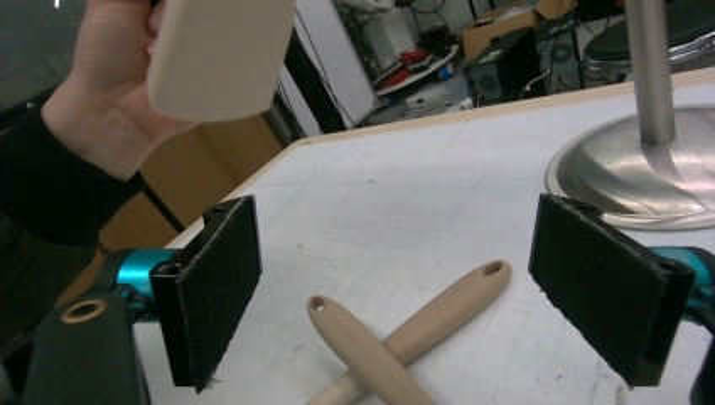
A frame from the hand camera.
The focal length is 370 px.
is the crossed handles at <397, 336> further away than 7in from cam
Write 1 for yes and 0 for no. 1
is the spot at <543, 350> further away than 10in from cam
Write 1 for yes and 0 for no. 0
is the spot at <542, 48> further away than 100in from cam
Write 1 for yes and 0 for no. 0
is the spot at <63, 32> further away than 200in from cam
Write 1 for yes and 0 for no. 0
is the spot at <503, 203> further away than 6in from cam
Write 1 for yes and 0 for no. 1
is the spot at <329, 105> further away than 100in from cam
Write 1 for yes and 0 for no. 0
